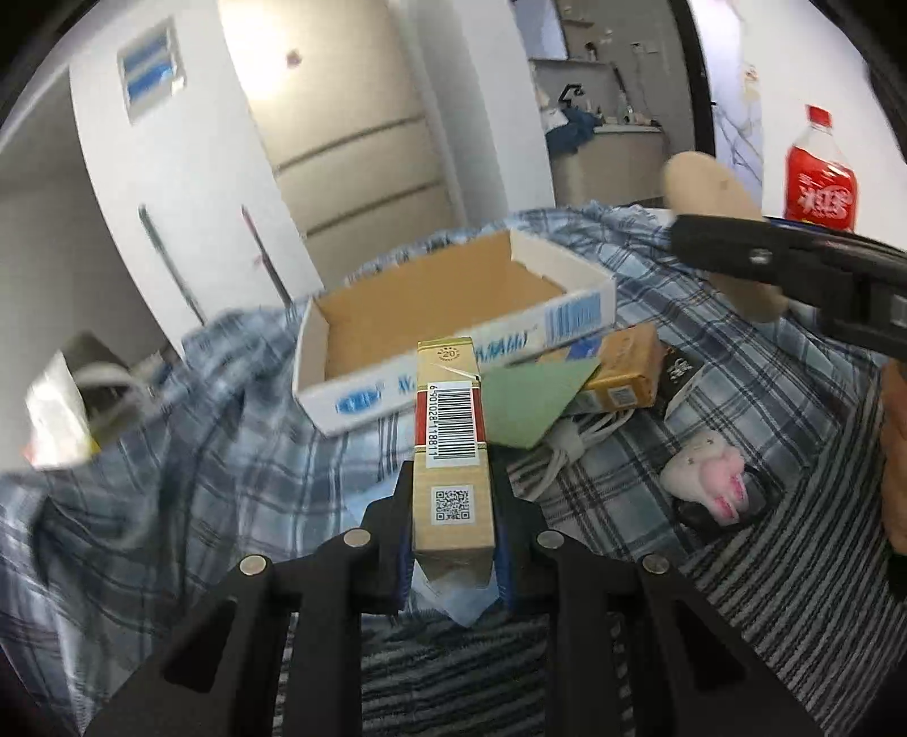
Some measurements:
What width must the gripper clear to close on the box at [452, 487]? Roughly 2.1 cm
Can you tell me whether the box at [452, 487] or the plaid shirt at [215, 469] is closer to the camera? The box
